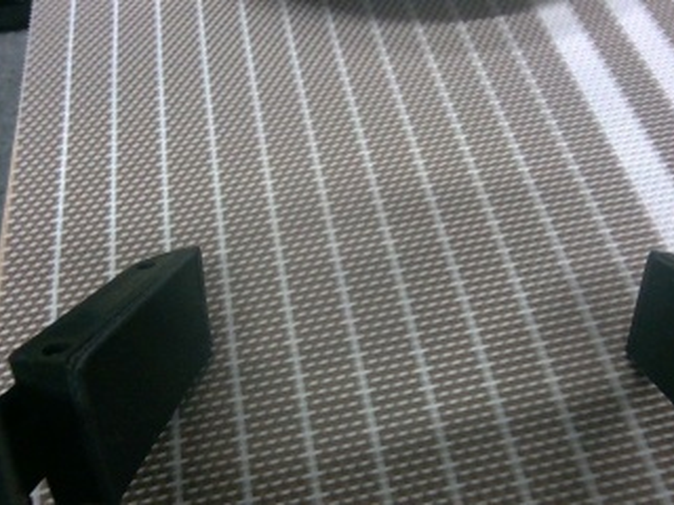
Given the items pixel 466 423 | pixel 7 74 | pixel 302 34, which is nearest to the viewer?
pixel 466 423

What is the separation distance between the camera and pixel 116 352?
65mm

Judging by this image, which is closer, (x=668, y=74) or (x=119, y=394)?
(x=119, y=394)

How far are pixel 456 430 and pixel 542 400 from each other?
19mm

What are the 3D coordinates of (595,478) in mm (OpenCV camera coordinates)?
(50, 44, 83)

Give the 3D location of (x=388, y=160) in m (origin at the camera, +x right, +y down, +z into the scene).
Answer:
(0.014, -0.024, 0.117)

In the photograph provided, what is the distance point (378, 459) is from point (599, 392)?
4.7cm

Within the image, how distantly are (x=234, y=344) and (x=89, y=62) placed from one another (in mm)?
99

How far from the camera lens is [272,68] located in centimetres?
13.4

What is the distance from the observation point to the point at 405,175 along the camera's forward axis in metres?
0.12

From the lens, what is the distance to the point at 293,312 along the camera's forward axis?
0.10 metres

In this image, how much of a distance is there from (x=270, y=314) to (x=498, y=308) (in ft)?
0.17

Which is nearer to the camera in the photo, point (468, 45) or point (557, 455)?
point (557, 455)

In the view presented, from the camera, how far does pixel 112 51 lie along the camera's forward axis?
0.464 feet

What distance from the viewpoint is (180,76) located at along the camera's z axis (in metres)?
0.14

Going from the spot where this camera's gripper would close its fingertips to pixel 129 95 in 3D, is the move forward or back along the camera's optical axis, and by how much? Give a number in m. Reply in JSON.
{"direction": "forward", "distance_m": 0.021}

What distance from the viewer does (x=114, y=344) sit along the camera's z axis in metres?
0.07

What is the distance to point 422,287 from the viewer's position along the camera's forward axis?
102mm

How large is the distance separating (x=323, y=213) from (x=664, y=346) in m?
0.08

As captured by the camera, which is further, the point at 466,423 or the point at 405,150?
the point at 405,150

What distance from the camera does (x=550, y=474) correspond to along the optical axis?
8.4 cm

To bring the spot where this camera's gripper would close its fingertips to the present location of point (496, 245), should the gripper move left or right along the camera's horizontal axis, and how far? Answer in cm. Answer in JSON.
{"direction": "right", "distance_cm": 1.8}

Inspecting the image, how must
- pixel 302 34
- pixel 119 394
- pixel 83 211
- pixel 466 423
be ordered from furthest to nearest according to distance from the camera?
pixel 302 34 → pixel 83 211 → pixel 466 423 → pixel 119 394

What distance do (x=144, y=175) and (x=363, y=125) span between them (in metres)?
0.06

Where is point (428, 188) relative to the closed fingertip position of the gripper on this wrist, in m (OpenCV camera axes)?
(0.003, -0.024, 0.001)

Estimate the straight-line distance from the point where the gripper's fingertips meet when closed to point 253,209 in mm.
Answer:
44

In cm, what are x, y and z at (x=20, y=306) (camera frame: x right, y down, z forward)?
(-7.1, 1.2, 10.9)
